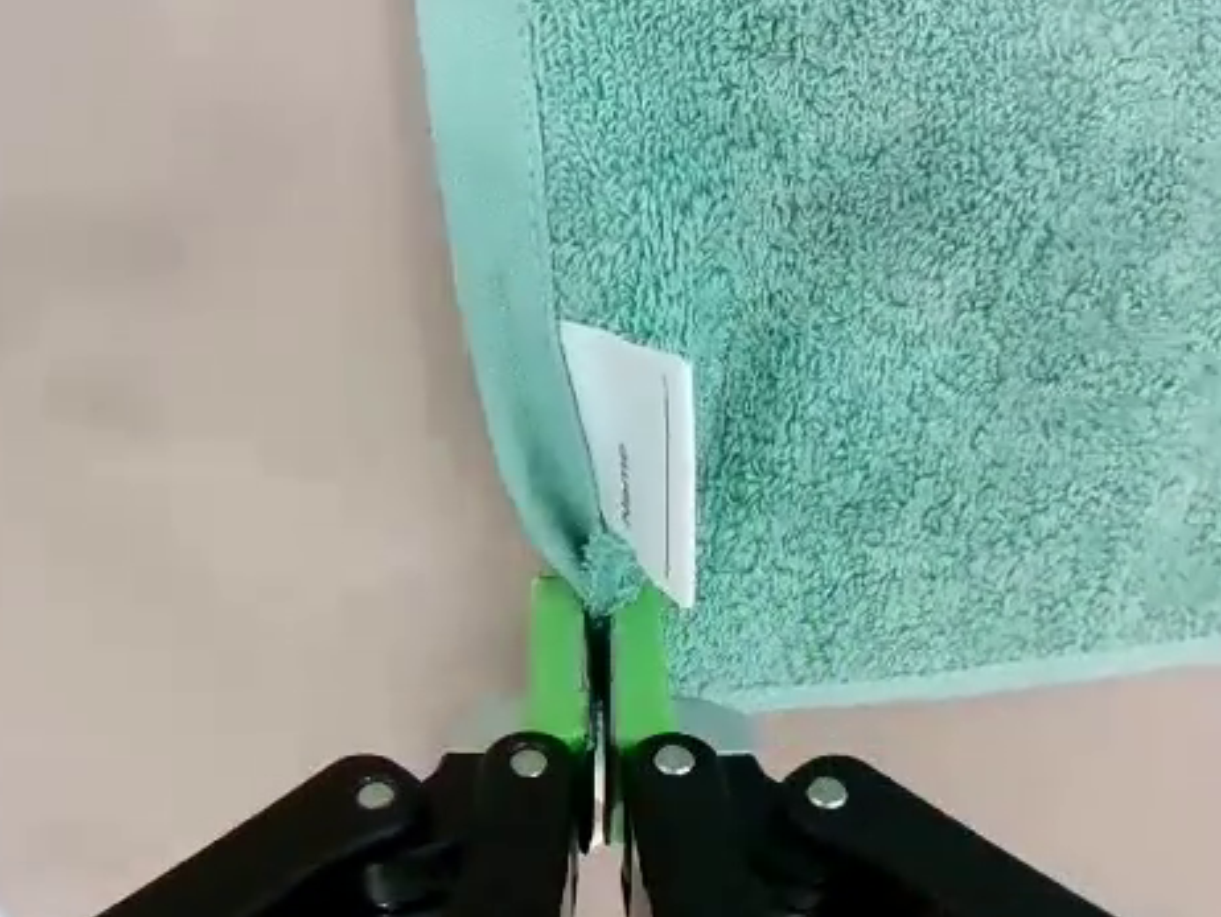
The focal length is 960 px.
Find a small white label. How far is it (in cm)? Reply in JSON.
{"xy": [632, 392], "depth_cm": 13.4}
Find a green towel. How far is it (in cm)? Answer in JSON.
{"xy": [944, 77], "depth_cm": 13.2}
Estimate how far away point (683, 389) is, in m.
0.130
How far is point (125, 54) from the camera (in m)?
0.141
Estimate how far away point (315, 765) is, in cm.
18.8
